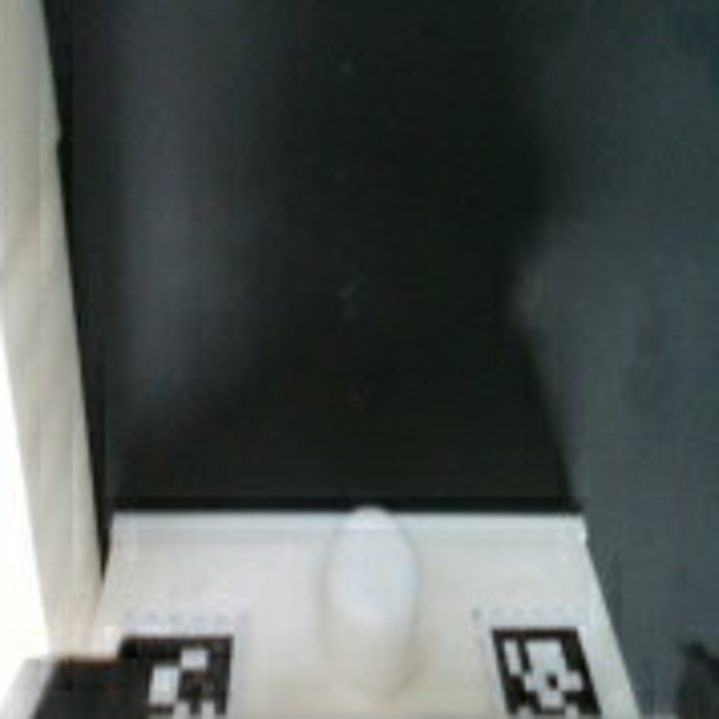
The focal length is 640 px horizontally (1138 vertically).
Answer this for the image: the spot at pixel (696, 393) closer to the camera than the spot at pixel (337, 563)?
no

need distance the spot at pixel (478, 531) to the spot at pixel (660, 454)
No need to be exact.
0.05 m

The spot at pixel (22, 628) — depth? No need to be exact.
0.12 m

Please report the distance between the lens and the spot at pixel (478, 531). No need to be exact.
0.15 m

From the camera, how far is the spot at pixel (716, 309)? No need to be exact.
0.14 m

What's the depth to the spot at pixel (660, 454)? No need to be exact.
0.16 m

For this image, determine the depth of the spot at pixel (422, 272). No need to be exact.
0.14 m

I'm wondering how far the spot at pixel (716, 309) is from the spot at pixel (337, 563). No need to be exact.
0.09 m

